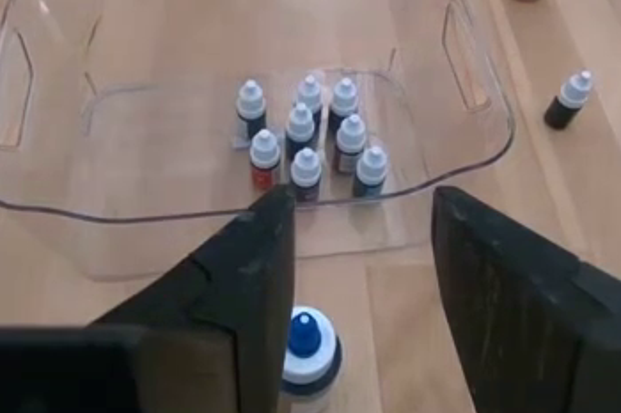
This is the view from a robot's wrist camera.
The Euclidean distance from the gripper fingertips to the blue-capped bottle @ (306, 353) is 14.1 centimetres.
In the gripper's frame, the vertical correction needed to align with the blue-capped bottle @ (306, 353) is 10.9 centimetres down.
